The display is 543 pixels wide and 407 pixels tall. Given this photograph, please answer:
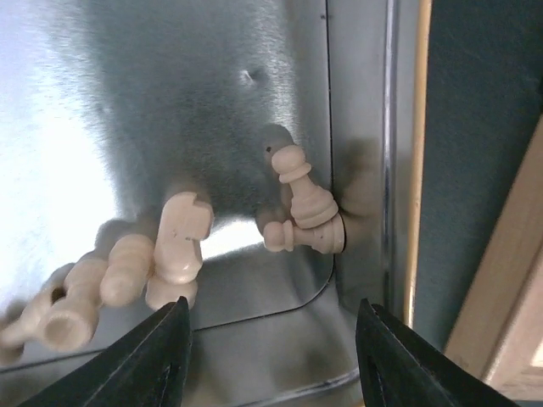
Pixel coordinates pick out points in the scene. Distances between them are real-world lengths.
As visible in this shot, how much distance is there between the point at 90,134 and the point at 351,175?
3.33 inches

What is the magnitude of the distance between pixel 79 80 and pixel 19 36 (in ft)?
0.061

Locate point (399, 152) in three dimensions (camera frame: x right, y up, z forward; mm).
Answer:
(33, 14, 87)

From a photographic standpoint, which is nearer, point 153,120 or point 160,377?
point 160,377

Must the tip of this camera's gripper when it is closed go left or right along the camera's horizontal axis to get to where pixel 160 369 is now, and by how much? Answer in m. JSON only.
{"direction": "left", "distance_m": 0.026}

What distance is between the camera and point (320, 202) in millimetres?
114

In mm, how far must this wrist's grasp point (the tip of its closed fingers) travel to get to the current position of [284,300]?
42

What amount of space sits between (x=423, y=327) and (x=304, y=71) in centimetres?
13.2

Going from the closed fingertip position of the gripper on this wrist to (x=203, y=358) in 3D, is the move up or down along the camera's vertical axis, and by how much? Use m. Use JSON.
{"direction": "down", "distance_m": 0.026}

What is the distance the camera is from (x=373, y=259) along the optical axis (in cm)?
10.2

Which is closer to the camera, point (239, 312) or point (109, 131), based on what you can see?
point (109, 131)

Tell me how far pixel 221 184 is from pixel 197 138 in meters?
0.018

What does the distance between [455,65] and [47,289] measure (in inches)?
6.68

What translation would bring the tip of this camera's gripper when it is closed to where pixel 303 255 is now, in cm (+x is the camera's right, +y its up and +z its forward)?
(1.2, 1.3, 3.7)

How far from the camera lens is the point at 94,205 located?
4.38 inches

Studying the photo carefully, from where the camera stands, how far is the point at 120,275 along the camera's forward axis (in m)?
0.101

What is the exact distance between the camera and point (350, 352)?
121mm

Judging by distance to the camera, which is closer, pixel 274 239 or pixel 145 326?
pixel 145 326

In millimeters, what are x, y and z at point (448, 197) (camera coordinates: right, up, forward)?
(77, 4, 146)

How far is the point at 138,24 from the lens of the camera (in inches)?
3.85

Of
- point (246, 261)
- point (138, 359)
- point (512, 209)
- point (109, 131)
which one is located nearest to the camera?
point (138, 359)

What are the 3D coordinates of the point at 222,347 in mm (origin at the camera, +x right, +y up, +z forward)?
(-20, -55, 130)

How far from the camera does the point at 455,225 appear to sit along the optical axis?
0.150 m

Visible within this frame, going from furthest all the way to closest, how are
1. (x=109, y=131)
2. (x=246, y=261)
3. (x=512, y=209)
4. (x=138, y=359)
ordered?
(x=512, y=209), (x=246, y=261), (x=109, y=131), (x=138, y=359)

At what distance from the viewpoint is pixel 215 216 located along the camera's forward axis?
0.395 ft

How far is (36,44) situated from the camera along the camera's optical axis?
95 millimetres

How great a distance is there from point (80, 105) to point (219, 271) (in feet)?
0.239
